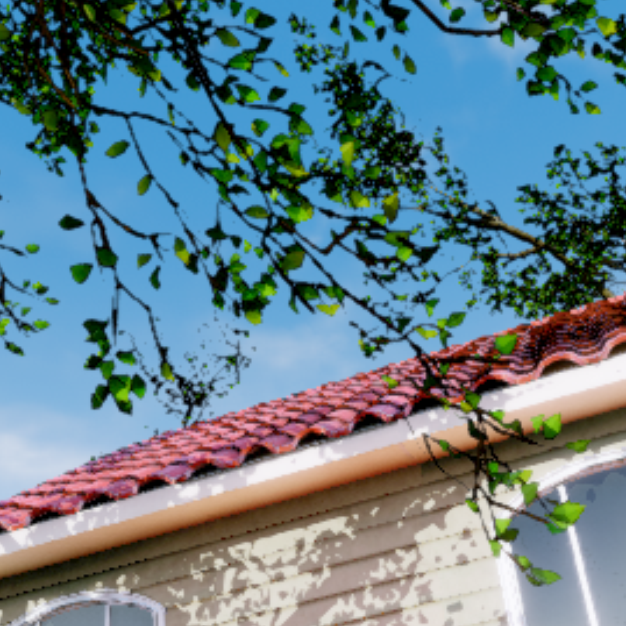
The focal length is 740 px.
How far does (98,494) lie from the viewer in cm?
727

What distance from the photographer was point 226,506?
668cm

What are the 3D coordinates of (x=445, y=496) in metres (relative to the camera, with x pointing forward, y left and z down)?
(5.98, -1.09, 1.53)

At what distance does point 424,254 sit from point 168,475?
4.24 meters

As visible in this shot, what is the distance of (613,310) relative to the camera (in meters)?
7.82

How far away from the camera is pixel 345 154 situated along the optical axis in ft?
10.5

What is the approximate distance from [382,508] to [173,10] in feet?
13.1

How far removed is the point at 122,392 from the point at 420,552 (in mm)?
2772

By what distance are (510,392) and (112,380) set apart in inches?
114

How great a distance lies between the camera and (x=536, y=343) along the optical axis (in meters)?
8.05

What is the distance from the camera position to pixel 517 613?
5.19 m

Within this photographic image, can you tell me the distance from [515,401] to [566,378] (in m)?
0.44

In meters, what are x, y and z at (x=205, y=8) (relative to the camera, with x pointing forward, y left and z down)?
(11.72, 1.28, -4.02)

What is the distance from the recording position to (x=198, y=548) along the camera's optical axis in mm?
6836

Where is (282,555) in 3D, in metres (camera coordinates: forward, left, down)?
(6.41, 0.26, 2.11)

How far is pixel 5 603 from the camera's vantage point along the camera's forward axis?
7.49 m

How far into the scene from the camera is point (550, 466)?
18.7ft
